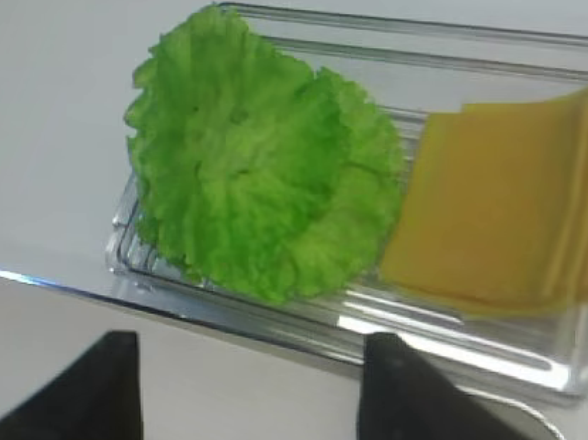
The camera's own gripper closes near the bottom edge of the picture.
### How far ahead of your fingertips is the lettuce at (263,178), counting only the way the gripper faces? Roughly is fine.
20 centimeters

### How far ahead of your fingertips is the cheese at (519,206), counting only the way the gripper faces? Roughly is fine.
15 centimeters

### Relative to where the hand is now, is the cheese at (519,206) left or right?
Right

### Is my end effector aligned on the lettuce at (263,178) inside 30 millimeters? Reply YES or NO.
YES

